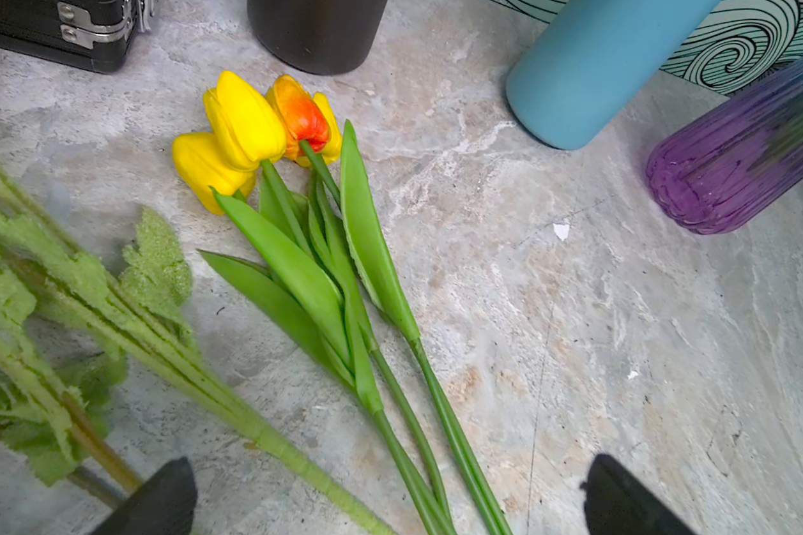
To point right at the yellow tulips at (243, 126), I need to shift 72 mm left and 34 mm up.
Depth-wise, along the approach, the yellow tulips at (243, 126) lies in front of the fingers by 147 mm.
